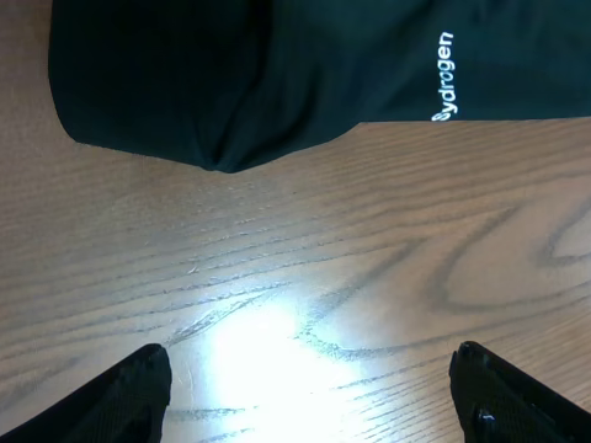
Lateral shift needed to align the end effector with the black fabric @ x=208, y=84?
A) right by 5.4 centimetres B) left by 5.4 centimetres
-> B) left by 5.4 centimetres
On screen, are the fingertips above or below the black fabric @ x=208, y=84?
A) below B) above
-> A) below
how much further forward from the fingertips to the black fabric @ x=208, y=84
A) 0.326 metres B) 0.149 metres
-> B) 0.149 metres
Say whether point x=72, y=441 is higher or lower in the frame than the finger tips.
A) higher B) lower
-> B) lower
